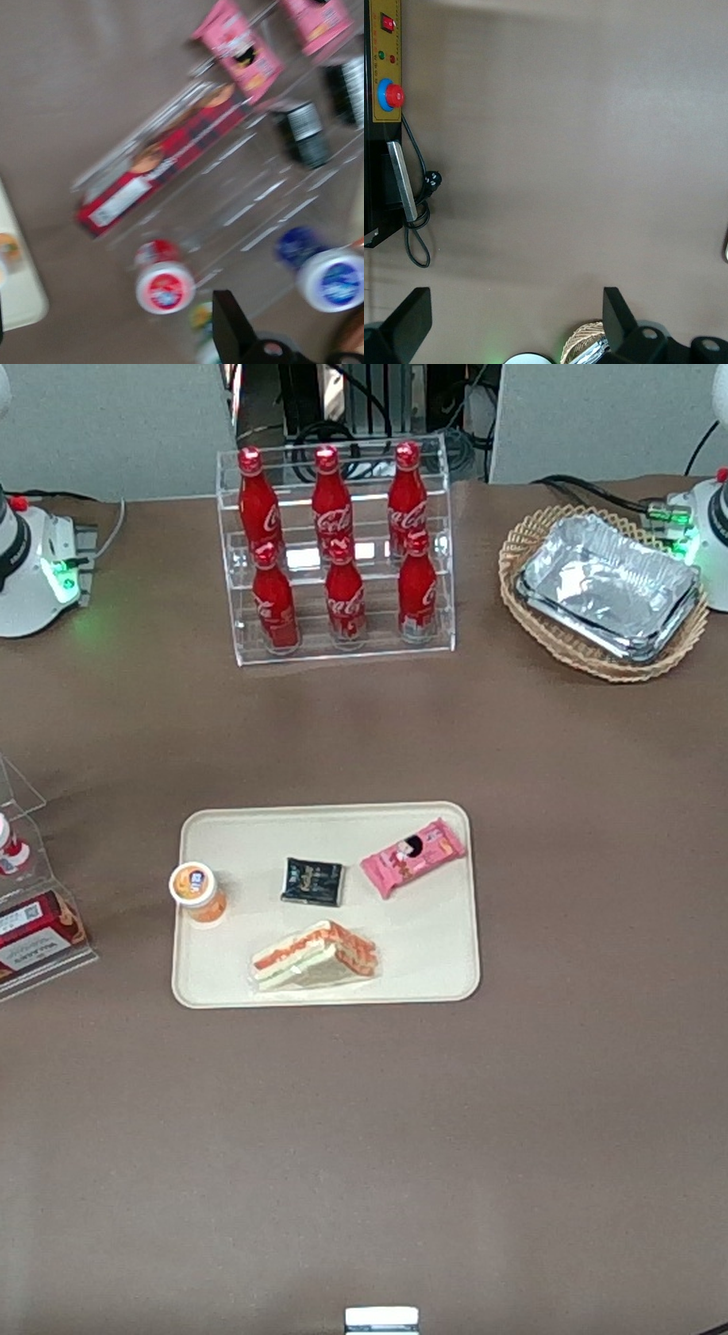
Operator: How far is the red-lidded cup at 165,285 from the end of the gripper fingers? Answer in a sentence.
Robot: From the end effector fingertips to the red-lidded cup at 165,285 it is 0.241 m.
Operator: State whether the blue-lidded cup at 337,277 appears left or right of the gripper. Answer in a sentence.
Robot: Relative to my fingers, the blue-lidded cup at 337,277 is on my right.
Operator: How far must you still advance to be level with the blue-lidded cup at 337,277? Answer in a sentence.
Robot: Measured along the approach axis, the fingertips are short of the blue-lidded cup at 337,277 by 0.158 m.
